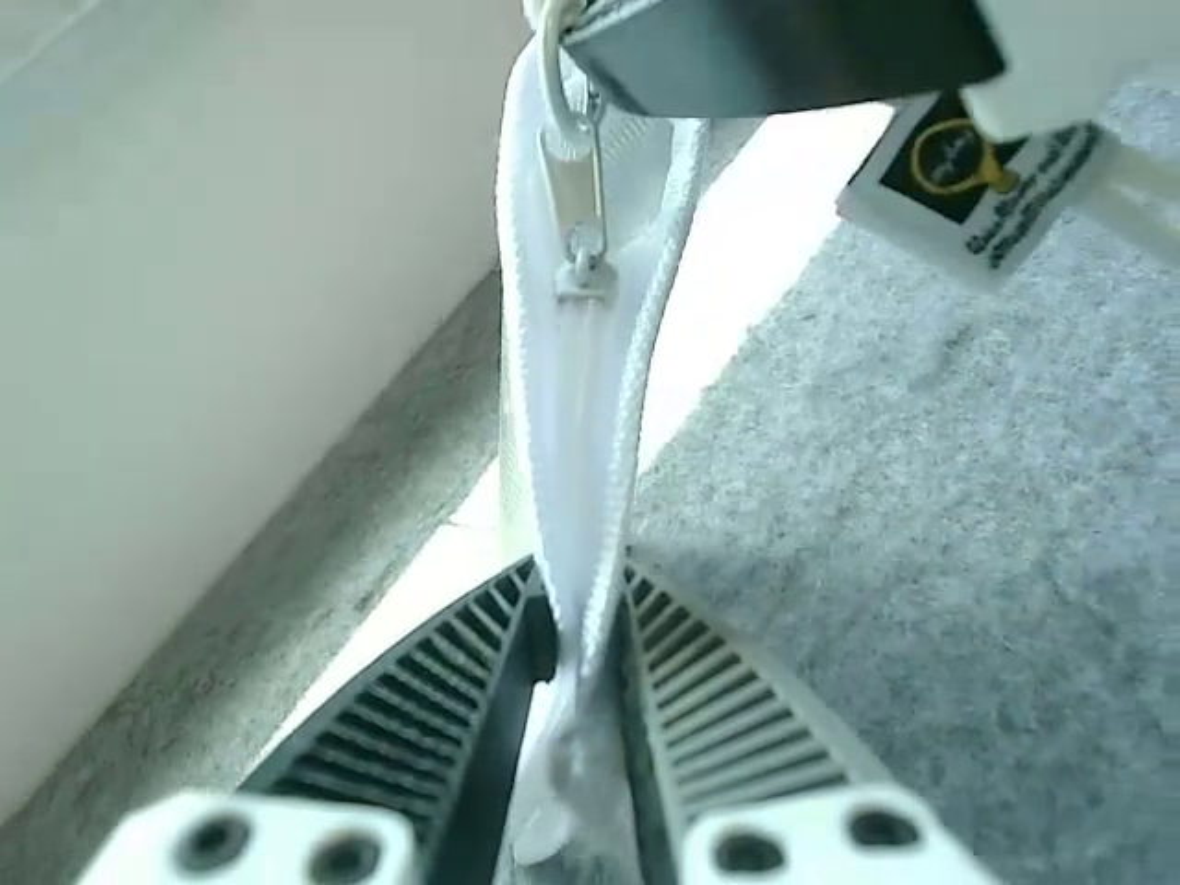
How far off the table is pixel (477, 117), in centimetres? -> 6.9 cm
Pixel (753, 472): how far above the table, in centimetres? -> 0.0 cm
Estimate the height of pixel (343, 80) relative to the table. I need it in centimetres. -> 13.5 cm
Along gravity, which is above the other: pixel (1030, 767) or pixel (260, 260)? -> pixel (260, 260)
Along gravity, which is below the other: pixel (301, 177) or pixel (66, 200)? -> pixel (301, 177)
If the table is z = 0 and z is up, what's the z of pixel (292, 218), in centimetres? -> 10.3 cm
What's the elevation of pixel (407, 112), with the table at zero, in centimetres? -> 10.0 cm
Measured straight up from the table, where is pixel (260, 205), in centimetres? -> 11.9 cm
